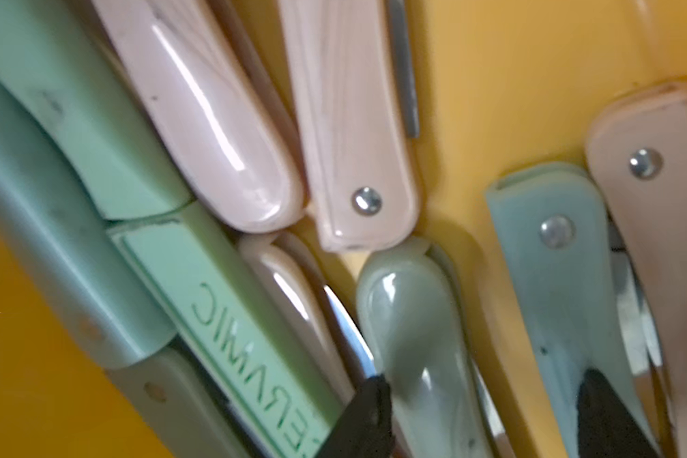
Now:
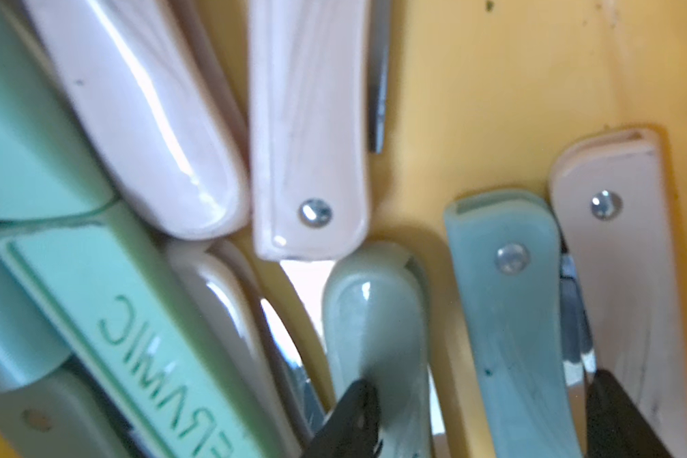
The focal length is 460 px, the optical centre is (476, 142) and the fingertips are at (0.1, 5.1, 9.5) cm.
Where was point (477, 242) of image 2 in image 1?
[520, 218]
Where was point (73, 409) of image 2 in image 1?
[180, 382]
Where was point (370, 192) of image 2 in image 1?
[415, 177]
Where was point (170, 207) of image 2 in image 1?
[231, 204]
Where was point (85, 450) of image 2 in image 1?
[192, 419]
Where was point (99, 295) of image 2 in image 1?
[188, 282]
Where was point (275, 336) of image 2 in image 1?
[339, 321]
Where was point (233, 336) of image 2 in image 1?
[300, 320]
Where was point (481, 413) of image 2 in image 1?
[541, 394]
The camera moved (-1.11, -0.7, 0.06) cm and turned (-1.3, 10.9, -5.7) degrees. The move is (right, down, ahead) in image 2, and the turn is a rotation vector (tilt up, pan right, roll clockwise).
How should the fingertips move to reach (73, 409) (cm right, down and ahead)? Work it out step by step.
In image 1: (180, 382)
Lens distortion: small
Without the rotation = (180, 382) rotated by (1.3, -10.9, 5.7) degrees = (15, 368)
Shift in x = 15 - 73 = -58 px
Pixels from centre = 15 - 476 = -461 px
Depth = (focal length × move right - pixels from centre × move ahead) / shift = (460 × (-1.11) - (-461) × 0.06) / (-58) = (-510.6 - (-27.66)) / (-58) = -482.94 / (-58) = 8.3 cm
Right of the camera ≈ -7.3 cm
Down from the camera ≈ 4.5 cm
From the fingertips = (right, down, depth) - fingertips = (-7.3, 4.5, 8.3) - (0.1, 5.1, 9.5) = (-7.4, -0.6, -1.2) cm
Would the fingertips close on that exact spot? no
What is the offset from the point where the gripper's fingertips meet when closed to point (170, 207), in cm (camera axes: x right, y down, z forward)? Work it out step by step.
In image 1: (231, 204)
Lens distortion: small
Without the rotation = (231, 204) rotated by (1.3, -10.9, 5.7) degrees = (100, 168)
Shift in x = 100 - 170 = -70 px
Pixels from centre = 100 - 476 = -376 px
Depth = (focal length × move right - pixels from centre × move ahead) / shift = (460 × (-1.11) - (-376) × 0.06) / (-70) = (-510.6 - (-22.56)) / (-70) = -488.04 / (-70) = 7.0 cm
Right of the camera = (x - centre x) × depth / focal length = (170 - 476) × 7.0 / 460 = -4.7 cm
Down from the camera = (y - centre y) × depth / focal length = (207 - 142) × 7.0 / 460 = 1.0 cm
From the fingertips = (right, down, depth) - fingertips = (-4.7, 1.0, 7.0) - (0.1, 5.1, 9.5) = (-4.8, -4.1, -2.5) cm
Would the fingertips close on that exact spot? no
